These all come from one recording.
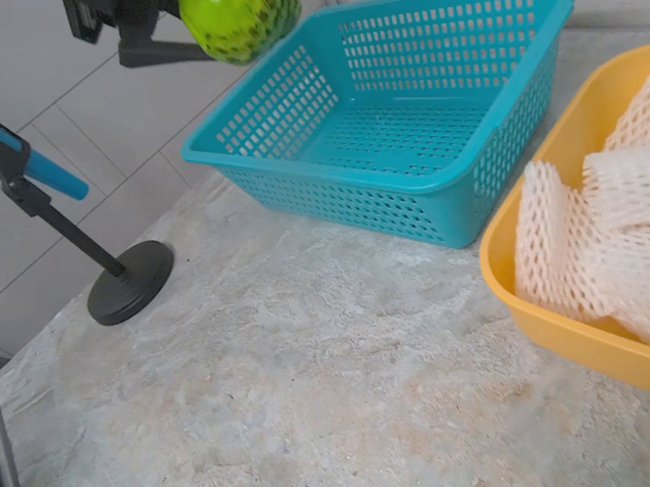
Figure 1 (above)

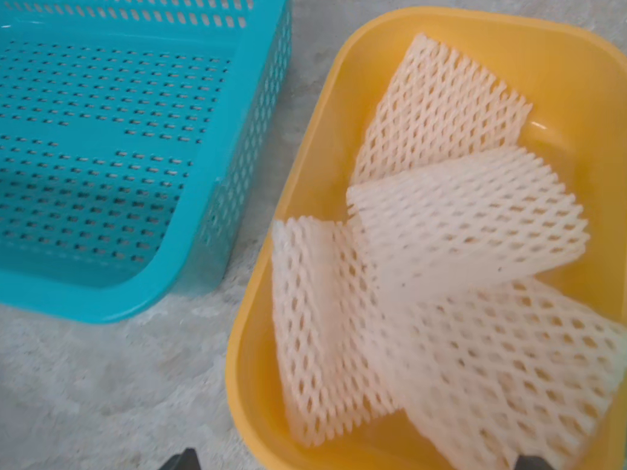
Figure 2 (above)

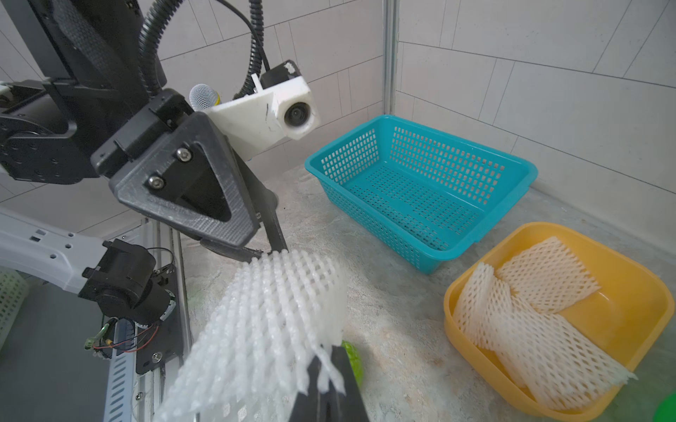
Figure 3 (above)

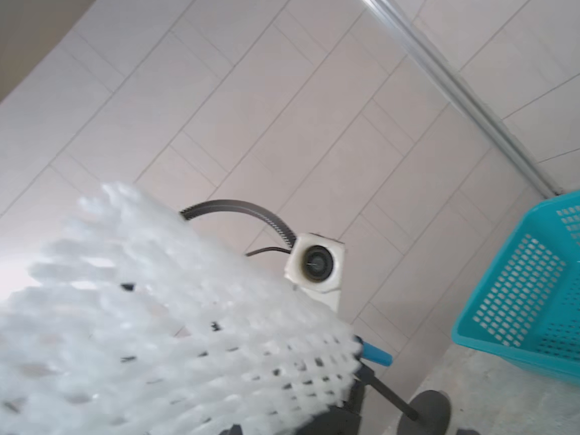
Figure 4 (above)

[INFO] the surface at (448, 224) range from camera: 70.0cm
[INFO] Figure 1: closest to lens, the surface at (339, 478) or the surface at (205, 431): The surface at (339, 478)
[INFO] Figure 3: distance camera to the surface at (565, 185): 46.7cm
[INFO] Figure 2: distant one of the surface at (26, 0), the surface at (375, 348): The surface at (26, 0)
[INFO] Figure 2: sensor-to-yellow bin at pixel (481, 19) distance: 22.6cm
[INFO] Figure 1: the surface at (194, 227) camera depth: 64.2cm
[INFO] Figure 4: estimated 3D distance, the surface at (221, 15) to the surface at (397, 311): 67.0cm
